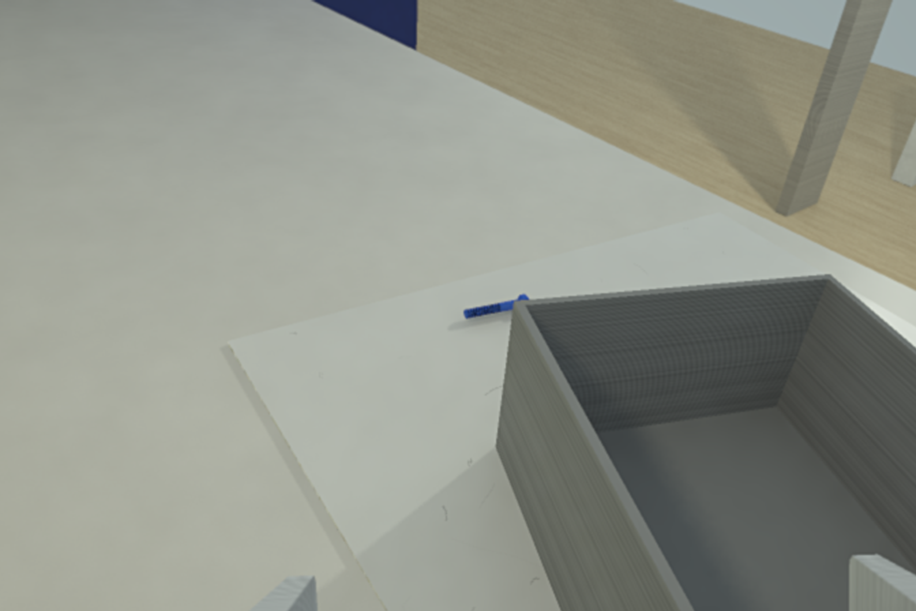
range to the bolt from gripper tips - 332 millimeters
range to the bin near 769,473 from gripper tips - 268 millimeters
range to pixel 401,277 from gripper tips - 379 millimeters
